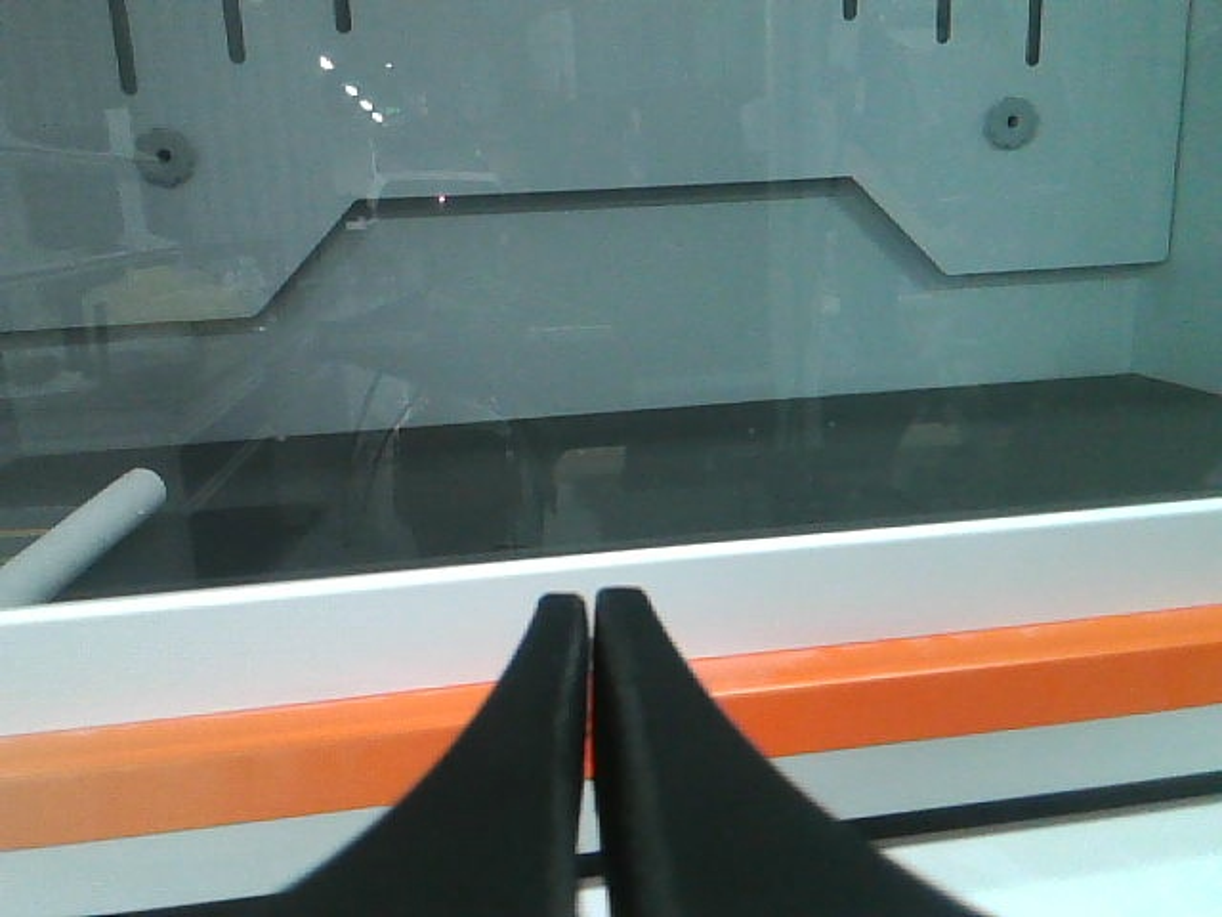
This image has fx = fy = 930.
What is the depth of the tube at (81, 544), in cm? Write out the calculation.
True size ≈ 3.3 cm
Endpoints: (63, 520), (94, 561)
Apparent size = √((94 − 63)² + (561 − 520)²) = 51 px
Depth = focal length × true size / apparent size = 930 × 3.3 / 51 = 60.2 cm
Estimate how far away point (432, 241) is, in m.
0.952
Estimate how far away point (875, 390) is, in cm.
105.8
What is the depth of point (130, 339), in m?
0.940
